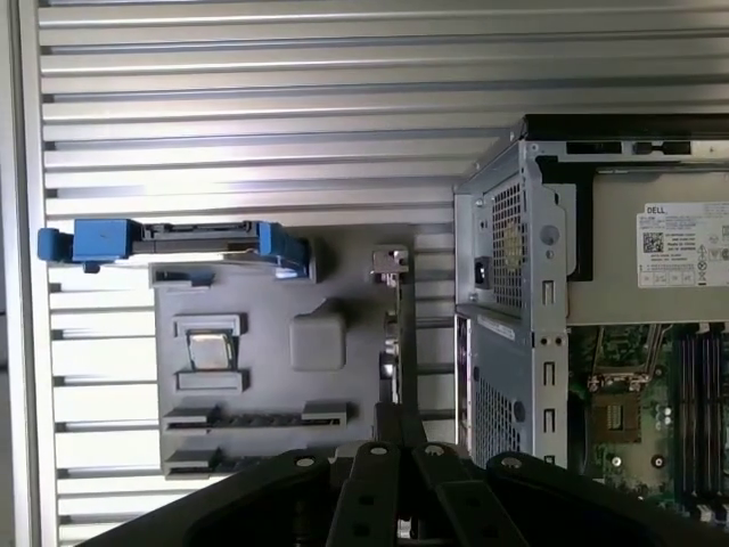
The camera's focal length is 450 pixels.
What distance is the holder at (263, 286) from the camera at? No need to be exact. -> ~37 cm
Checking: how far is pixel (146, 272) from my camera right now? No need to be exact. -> ~38 cm
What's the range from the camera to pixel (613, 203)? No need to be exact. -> ~22 cm
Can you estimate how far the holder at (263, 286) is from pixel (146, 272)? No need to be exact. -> ~10 cm
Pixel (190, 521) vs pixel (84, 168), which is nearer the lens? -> pixel (190, 521)
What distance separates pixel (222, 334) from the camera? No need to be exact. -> ~36 cm
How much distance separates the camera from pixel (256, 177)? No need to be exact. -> ~38 cm
